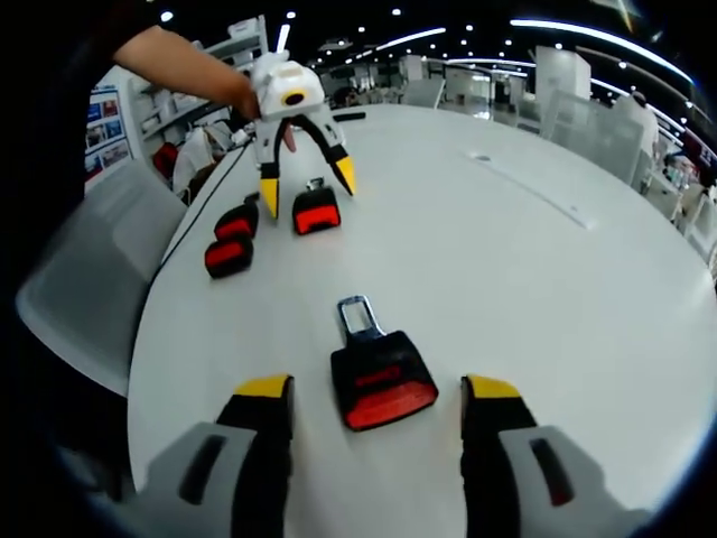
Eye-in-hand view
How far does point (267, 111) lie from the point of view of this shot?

19.8 centimeters.

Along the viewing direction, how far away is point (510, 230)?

22.3 centimeters.

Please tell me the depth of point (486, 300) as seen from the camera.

16.5 centimeters.

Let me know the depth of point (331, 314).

17.2 centimeters.

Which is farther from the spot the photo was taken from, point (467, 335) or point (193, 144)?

Point (193, 144).

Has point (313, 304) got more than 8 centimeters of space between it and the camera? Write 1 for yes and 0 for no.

1

